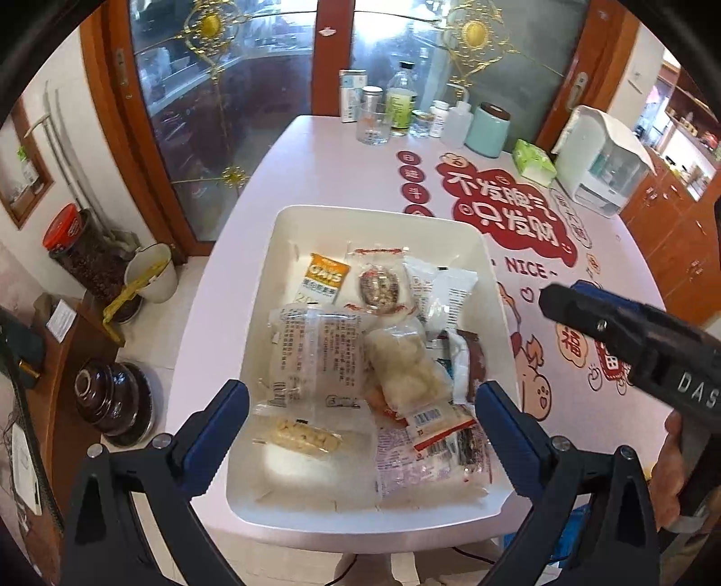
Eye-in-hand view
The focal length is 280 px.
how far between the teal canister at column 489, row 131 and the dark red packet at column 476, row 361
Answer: Approx. 61.2 cm
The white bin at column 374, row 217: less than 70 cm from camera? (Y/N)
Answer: Y
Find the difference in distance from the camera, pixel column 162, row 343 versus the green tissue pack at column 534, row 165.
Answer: Approx. 45.0 cm
